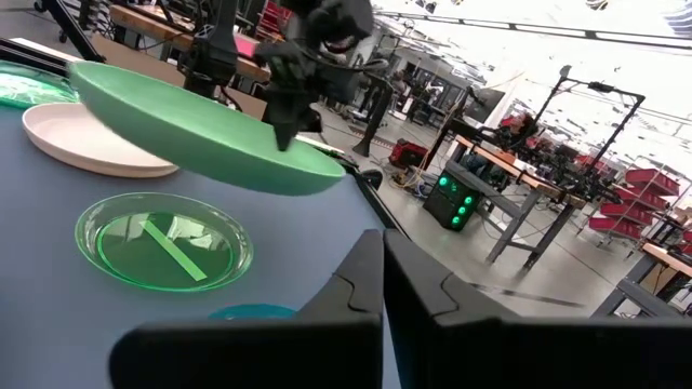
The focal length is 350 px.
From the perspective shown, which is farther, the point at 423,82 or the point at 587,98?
the point at 423,82

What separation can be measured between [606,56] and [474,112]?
165.4 cm

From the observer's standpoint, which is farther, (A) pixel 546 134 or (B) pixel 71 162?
(A) pixel 546 134

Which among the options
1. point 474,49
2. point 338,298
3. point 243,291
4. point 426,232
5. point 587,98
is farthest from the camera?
point 474,49

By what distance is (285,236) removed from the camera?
45.2 centimetres

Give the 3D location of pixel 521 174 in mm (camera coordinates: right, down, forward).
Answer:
(1609, -188, 3158)

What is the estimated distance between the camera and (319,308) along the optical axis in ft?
0.199

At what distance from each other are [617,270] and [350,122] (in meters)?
4.262

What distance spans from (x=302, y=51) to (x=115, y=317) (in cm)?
31.9

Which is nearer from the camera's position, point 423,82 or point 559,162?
point 559,162

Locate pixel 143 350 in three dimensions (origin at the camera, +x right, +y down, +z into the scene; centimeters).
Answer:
(-2.0, 1.5, 3.4)

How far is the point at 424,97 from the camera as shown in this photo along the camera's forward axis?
4.966 metres

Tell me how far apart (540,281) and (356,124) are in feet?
10.082

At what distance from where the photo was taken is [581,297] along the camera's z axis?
3.357 metres

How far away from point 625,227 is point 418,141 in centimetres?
276.1

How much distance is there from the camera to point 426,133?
4942 millimetres

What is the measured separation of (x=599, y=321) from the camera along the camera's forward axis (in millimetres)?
37

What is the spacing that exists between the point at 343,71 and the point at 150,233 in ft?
0.983

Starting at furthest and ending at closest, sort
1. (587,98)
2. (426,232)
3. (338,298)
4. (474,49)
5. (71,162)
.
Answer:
1. (474,49)
2. (587,98)
3. (426,232)
4. (71,162)
5. (338,298)

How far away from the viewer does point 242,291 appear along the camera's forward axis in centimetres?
32.9

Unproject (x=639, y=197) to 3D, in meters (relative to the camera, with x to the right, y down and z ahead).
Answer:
(3.333, 0.021, 3.916)

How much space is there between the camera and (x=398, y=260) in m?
0.082

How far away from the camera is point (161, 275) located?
0.302 metres
